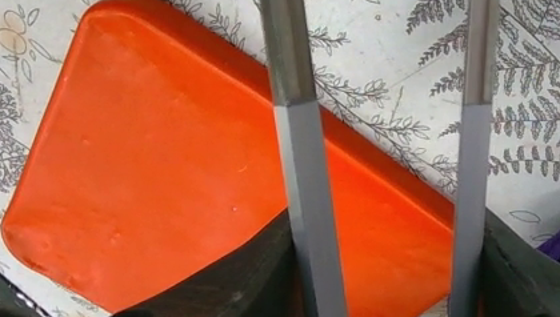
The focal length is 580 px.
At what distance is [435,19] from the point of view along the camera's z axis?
18.8 cm

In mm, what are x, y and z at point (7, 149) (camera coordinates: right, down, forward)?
(-126, -5, 300)

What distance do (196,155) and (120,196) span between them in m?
0.052

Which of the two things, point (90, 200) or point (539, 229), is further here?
point (90, 200)

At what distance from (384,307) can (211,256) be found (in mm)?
87

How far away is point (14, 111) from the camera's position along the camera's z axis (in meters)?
0.283

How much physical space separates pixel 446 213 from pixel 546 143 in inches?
1.97

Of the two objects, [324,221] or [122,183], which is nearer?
[324,221]

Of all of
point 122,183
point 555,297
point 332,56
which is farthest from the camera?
point 122,183

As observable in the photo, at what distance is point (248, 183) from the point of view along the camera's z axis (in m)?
0.253

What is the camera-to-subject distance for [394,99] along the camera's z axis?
0.211 meters

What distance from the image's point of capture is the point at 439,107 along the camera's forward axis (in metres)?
0.206

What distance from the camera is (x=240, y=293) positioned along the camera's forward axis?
88mm

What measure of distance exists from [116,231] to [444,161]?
0.545 ft

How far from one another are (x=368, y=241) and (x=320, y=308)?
0.467ft

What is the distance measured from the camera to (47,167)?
28.5 centimetres

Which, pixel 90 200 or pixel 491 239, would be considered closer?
pixel 491 239

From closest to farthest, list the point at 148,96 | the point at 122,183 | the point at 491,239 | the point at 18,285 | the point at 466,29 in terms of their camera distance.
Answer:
1. the point at 491,239
2. the point at 466,29
3. the point at 148,96
4. the point at 122,183
5. the point at 18,285

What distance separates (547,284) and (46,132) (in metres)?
0.237

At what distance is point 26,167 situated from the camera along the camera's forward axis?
291 millimetres

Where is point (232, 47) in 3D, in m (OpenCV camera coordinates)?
(-0.017, -0.042, 0.222)

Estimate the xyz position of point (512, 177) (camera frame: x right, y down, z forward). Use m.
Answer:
(0.090, 0.008, 0.213)

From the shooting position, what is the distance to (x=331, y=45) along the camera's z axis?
208mm
